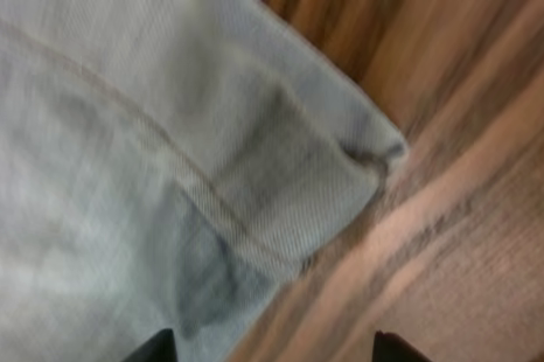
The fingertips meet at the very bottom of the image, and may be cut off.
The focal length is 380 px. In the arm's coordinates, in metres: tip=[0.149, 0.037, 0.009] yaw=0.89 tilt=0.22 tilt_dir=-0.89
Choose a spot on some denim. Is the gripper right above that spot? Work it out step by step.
Denim: pixel (143, 134)
Going straight down, the gripper lands at: (287, 279)
Offset right in the picture ≈ -0.032 m
Offset up in the picture ≈ 0.047 m
Picture right, in the arm's axes = (cos(yaw), sin(yaw)) = (cos(0.89), sin(0.89)) = (0.629, 0.777)
Picture up, in the arm's axes = (-sin(yaw), cos(yaw)) = (-0.777, 0.629)
Move = offset right × picture right + offset up × picture up = -0.032 × (0.629, 0.777) + 0.047 × (-0.777, 0.629) = (-0.057, 0.005) m
Goal = tip + move = (0.149, 0.037) + (-0.057, 0.005) = (0.092, 0.042) m
Length of the move = √((-0.057)² + 0.005²) = 0.057 m
Lined up (within 0.02 m)? 0.057 ≥ 0.02, so no
